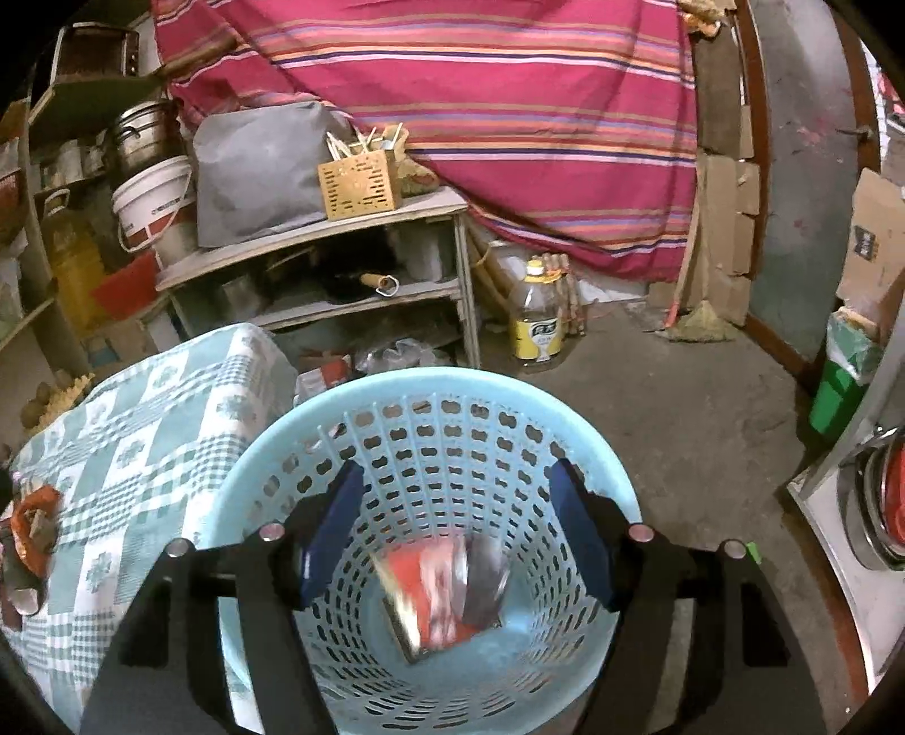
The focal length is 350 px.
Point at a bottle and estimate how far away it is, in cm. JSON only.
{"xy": [535, 317], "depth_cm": 98.2}
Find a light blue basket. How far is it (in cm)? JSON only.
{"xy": [453, 448], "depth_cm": 29.3}
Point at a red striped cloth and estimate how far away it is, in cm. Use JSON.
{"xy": [557, 116], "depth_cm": 81.2}
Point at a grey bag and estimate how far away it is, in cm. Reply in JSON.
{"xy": [259, 159], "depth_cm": 58.9}
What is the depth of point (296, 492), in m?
0.232
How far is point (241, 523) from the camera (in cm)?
17.5
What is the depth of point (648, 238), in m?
1.091
